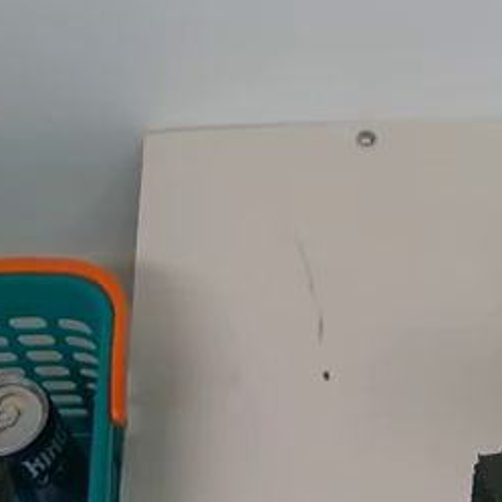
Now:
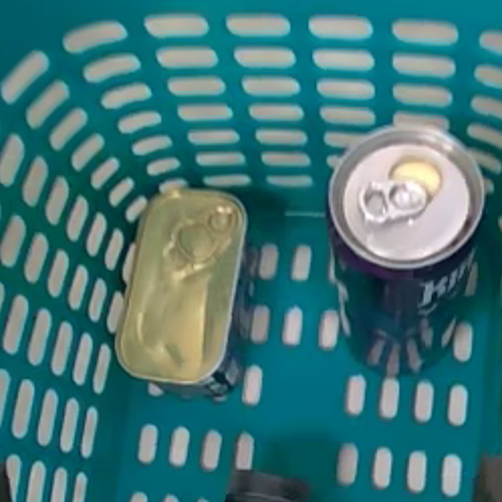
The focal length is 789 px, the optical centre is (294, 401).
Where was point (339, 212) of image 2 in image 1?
out of view
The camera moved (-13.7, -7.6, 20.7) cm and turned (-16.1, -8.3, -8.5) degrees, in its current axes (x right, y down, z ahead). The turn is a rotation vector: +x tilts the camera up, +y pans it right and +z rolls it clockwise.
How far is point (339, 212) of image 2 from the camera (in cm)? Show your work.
Same point in image 1: out of view, so can't triangulate
Estimated depth ≈ 28.3 cm
